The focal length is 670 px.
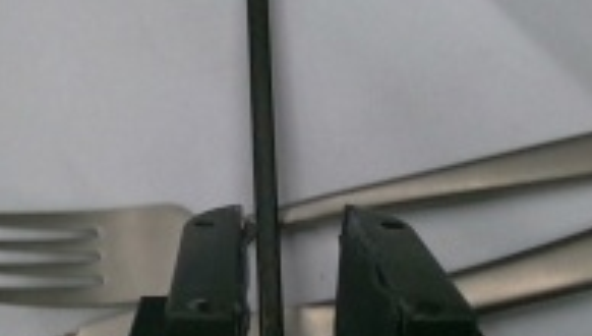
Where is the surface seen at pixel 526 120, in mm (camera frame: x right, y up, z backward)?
(54, 11, -166)

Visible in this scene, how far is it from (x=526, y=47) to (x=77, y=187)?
0.117 meters

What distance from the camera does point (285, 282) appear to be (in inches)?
5.50

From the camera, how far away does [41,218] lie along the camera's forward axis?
0.153 m

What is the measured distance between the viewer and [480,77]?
0.563ft

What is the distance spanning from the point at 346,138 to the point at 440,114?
24mm

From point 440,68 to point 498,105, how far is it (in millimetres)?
17

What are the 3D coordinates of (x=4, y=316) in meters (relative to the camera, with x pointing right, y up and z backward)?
(-0.066, -0.034, -0.143)

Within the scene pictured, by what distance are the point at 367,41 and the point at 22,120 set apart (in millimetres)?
92

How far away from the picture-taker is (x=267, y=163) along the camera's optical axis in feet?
0.518

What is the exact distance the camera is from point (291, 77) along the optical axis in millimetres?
172

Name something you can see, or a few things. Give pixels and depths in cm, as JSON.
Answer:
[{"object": "fork", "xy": [38, 248], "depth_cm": 15.0}, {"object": "black chopstick", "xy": [260, 120], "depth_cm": 16.3}]

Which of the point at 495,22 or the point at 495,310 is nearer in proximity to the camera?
the point at 495,310

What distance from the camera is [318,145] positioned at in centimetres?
16.3

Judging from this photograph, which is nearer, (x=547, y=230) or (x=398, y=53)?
(x=547, y=230)

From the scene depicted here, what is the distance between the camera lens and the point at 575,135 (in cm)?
16.2

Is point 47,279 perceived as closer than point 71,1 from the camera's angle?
Yes

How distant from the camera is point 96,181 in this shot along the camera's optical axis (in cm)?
15.9
